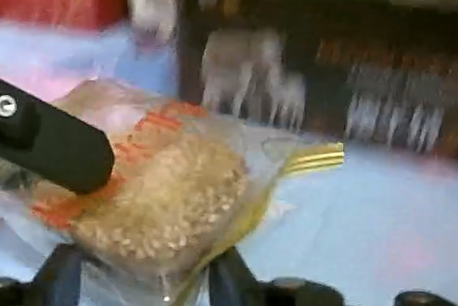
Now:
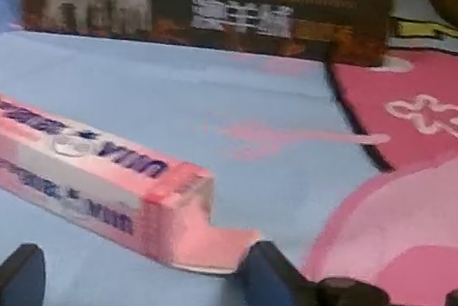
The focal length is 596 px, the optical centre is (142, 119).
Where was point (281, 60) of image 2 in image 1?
[428, 161]
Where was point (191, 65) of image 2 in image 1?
[342, 167]
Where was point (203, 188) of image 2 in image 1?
out of view
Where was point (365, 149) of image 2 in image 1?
out of view
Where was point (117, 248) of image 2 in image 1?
out of view
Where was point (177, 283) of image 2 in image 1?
out of view
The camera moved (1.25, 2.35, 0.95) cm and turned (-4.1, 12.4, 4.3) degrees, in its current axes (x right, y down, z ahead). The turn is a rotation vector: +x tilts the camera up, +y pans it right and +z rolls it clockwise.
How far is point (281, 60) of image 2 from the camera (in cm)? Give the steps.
In image 1: (428, 161)
Lens distortion: too large to triangulate
Depth by eye ≈ 28.8 cm
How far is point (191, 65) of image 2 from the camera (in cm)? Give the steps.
In image 1: (342, 167)
Lens distortion: too large to triangulate
Depth by eye ≈ 28.3 cm
